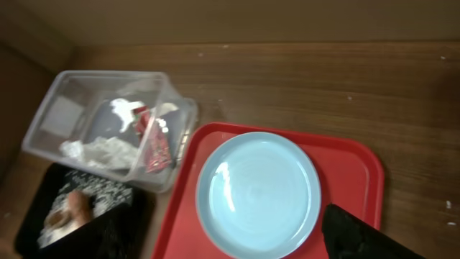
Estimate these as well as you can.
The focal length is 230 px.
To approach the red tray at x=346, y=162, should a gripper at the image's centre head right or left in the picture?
right
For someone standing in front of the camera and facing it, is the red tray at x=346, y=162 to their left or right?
left
